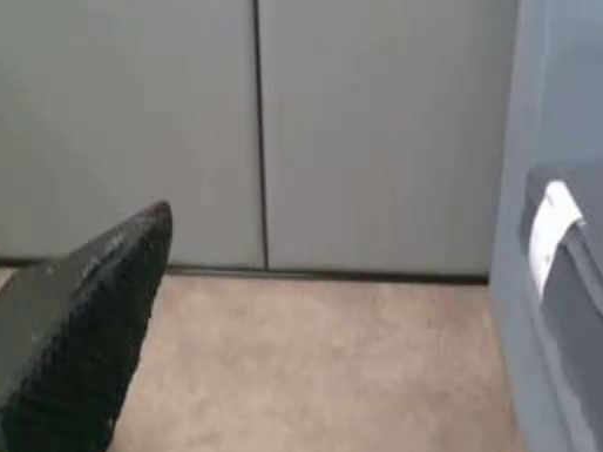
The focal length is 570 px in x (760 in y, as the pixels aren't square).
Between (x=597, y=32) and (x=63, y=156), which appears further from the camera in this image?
(x=63, y=156)

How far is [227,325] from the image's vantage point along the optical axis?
97.8 centimetres

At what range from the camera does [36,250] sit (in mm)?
1118

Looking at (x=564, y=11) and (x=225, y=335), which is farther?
(x=225, y=335)

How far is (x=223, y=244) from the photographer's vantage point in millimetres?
1070

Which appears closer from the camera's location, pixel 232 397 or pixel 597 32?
pixel 597 32

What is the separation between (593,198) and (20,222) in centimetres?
97.3

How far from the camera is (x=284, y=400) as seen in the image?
850 mm

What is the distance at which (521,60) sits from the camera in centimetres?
76.2

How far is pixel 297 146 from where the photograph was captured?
3.210ft

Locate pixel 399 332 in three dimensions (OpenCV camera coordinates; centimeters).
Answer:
(16.7, 13.5, 95.4)

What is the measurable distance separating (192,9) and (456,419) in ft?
2.021

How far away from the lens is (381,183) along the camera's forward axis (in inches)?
38.73

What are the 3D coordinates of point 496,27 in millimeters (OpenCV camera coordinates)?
(305, -233, 857)

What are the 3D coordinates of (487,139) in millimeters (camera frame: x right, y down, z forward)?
(313, -110, 928)

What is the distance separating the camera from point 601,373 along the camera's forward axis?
1.456ft

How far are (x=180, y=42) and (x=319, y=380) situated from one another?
0.457 m

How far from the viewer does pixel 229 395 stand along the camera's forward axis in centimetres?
86.2

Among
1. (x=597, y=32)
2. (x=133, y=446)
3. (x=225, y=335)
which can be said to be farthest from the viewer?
(x=225, y=335)

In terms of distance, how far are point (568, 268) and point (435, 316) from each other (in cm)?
46.7

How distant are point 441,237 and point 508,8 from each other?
0.322m

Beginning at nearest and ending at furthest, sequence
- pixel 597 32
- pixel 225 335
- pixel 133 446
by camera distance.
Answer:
pixel 597 32
pixel 133 446
pixel 225 335

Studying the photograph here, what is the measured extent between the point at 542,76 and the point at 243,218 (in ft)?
1.823
